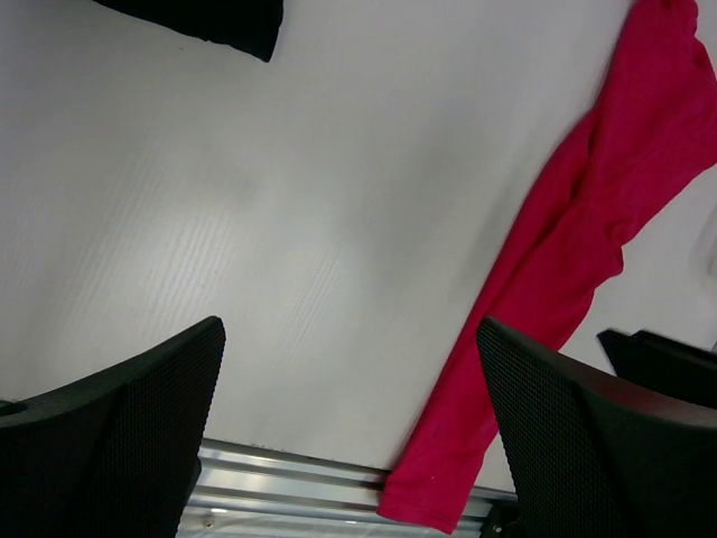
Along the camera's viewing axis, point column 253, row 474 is 0.430 meters out.
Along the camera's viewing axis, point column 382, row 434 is 0.482 meters out.
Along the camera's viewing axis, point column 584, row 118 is 0.464 meters out.
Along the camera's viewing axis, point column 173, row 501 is 0.105 meters out.
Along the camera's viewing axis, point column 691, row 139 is 0.520 meters out.
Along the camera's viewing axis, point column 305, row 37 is 0.335 meters out.
